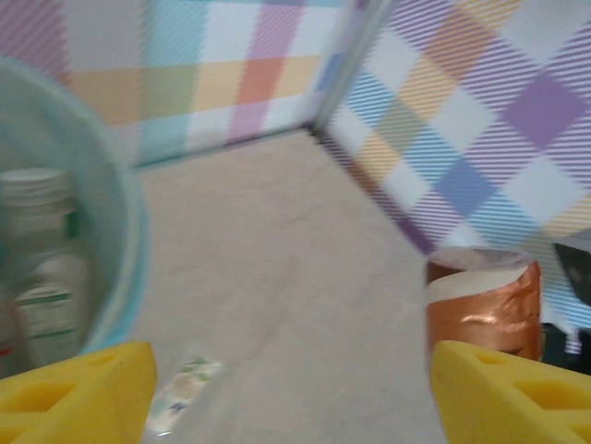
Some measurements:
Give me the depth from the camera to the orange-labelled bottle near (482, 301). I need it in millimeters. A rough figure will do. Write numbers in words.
One hundred eighty-five millimetres
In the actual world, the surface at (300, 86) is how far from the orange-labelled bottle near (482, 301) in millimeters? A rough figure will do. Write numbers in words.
Six hundred twenty-nine millimetres
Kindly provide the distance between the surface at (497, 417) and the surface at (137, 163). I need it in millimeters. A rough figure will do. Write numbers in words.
Six hundred twenty-five millimetres
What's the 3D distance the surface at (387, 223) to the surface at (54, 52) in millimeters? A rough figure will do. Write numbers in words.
Five hundred eighty-eight millimetres
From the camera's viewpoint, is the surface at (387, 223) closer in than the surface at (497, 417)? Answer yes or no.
No
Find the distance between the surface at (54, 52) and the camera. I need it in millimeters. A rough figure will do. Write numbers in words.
Three hundred ninety-five millimetres
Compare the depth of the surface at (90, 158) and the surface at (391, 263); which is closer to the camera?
The surface at (90, 158)
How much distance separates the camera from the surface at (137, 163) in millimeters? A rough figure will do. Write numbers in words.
Six hundred one millimetres
